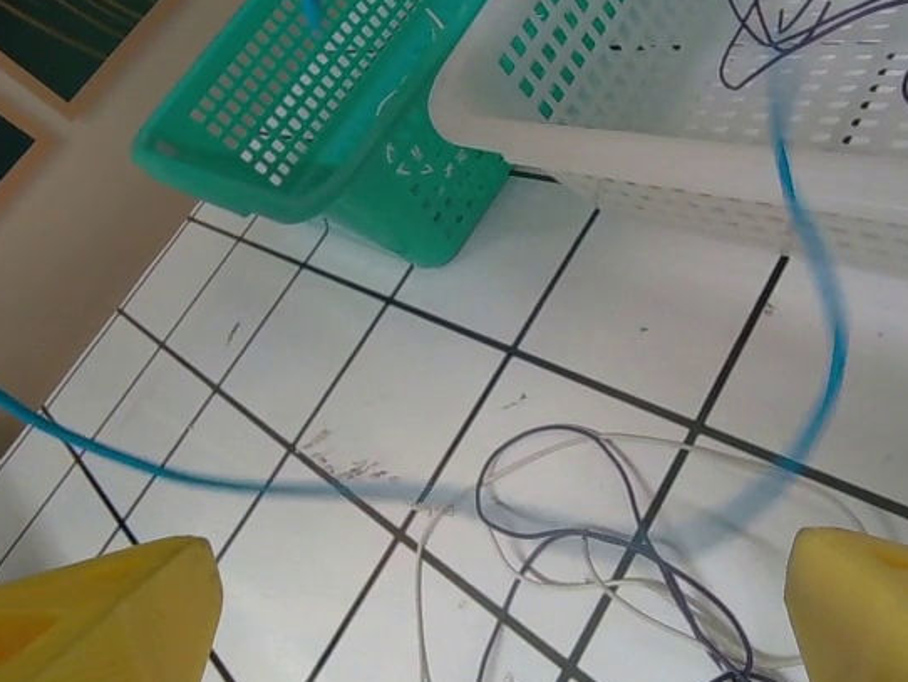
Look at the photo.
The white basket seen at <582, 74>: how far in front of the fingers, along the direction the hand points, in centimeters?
approx. 26.3 centimeters
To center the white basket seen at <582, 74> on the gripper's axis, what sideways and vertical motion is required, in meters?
right 0.042 meters and up 0.039 meters
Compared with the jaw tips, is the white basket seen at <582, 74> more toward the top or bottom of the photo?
top
